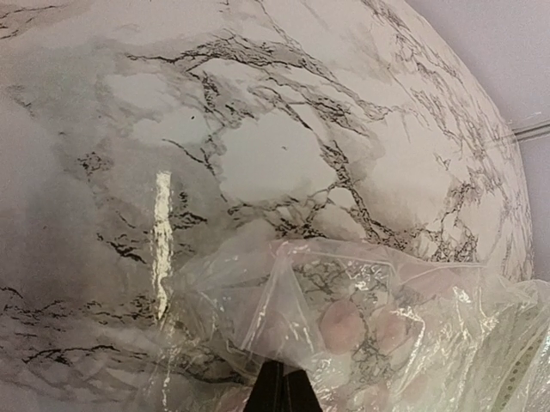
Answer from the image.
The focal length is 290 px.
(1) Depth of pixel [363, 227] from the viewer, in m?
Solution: ~0.14 metres
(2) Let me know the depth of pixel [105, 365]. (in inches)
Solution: ~3 inches
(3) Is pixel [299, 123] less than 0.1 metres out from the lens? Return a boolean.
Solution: false
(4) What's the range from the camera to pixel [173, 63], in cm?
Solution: ~10 centimetres
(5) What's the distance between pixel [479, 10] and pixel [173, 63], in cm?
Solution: ~42 centimetres
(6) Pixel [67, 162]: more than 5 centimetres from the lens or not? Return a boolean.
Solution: true
